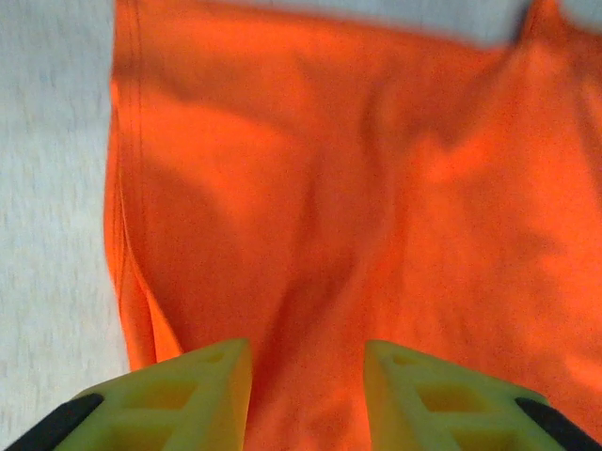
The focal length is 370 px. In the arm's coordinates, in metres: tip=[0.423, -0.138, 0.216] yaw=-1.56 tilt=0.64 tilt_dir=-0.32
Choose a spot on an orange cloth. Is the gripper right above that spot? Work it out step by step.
Orange cloth: at (329, 185)
Where the gripper would land: (247, 300)
Gap right in the image ~ 0.066 m
Gap up in the image ~ 0.094 m
Image right, in the arm's axes = (cos(yaw), sin(yaw)) = (cos(-1.56), sin(-1.56)) = (0.011, -1.000)
Image up, in the arm's axes = (-sin(yaw), cos(yaw)) = (1.000, 0.011)
Move = gap right * image right + gap up * image up = 0.066 * (0.011, -1.000) + 0.094 * (1.000, 0.011) = (0.095, -0.065) m
New position = tip + move = (0.423, -0.138) + (0.095, -0.065) = (0.518, -0.203) m
Distance to move = sqrt(0.095**2 + (-0.065)**2) = 0.115 m
Lined up (within 0.02 m)? 0.115 >= 0.02, so no
